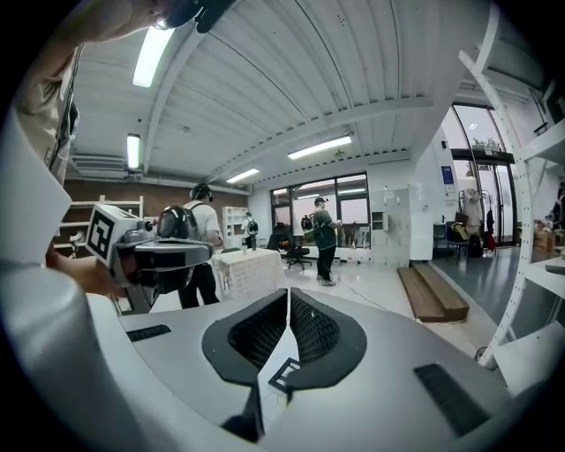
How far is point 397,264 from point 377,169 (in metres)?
2.486

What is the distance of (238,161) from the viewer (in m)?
3.040

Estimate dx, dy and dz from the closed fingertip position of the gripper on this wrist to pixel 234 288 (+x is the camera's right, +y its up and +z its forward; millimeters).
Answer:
(-634, -695, 1354)

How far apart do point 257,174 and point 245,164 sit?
2.859 ft

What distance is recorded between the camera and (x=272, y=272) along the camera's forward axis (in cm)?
190.0

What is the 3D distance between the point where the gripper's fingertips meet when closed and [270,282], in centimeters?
195.4

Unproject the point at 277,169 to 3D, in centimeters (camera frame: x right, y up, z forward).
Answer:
(-32.8, 184.2, 412.1)

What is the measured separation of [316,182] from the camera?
14.183 ft

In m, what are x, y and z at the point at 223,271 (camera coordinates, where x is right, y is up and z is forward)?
(-0.808, -0.575, 1.549)

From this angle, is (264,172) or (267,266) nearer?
(267,266)

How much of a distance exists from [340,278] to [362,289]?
1.975 ft

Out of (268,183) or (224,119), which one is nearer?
(224,119)

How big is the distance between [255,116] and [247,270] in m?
2.339

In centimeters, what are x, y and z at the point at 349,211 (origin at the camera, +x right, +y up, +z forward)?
(184.2, 43.8, 380.5)

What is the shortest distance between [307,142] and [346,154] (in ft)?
3.887

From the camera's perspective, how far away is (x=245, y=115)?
5.661 feet

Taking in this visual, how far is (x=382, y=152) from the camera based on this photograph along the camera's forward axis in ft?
9.122

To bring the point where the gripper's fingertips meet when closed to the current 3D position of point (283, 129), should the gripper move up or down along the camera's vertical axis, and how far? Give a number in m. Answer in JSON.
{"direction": "up", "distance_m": 1.846}

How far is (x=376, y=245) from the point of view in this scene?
2797 mm

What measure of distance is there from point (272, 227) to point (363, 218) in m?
3.293

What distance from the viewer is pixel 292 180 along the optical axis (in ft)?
15.188

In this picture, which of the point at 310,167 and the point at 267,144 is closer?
the point at 267,144

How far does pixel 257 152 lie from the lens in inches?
104.68

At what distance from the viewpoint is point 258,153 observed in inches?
104.10

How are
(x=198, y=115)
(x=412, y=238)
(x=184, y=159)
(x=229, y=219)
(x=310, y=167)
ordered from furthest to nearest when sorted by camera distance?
1. (x=229, y=219)
2. (x=310, y=167)
3. (x=184, y=159)
4. (x=412, y=238)
5. (x=198, y=115)

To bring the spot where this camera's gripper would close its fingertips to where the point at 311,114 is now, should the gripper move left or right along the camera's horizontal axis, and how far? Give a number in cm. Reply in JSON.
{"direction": "right", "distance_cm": 38.3}

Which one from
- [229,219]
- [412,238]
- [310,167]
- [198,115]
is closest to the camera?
[198,115]
